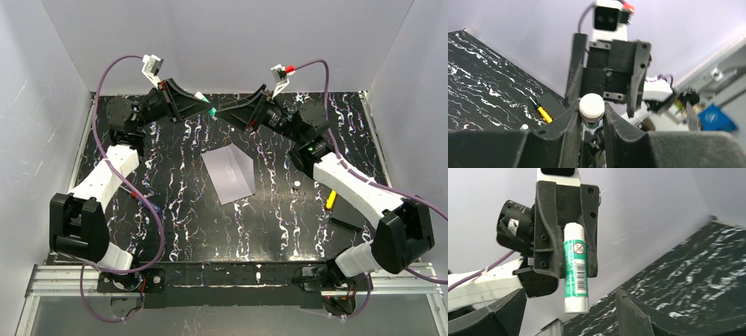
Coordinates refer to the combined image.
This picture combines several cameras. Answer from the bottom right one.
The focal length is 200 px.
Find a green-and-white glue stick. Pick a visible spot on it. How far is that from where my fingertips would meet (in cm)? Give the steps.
Where the fingertips would meet: at (569, 293), depth ≈ 14.9 cm
Green-and-white glue stick: at (575, 267), depth ≈ 16.1 cm
Forward = object depth - fingertip depth = 16.1 - 14.9 = 1.2 cm
Right of the fingertips ≈ 0.4 cm
Down from the fingertips ≈ -1.9 cm
Distance = sqrt(forward^2 + right^2 + down^2) = sqrt(1.2^2 + 0.4^2 + (-1.9)^2) = 2.3 cm
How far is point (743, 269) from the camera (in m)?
0.519
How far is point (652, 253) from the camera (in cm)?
79.4
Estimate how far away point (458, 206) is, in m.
0.614
